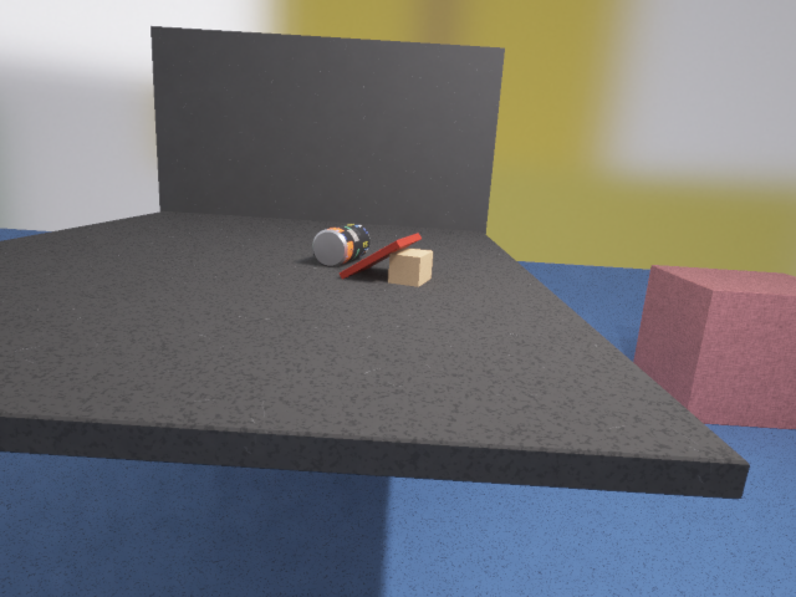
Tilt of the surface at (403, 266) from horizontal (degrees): 90
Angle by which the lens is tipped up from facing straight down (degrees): 76
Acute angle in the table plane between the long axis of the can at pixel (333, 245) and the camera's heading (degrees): 16
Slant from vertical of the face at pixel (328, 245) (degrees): 0
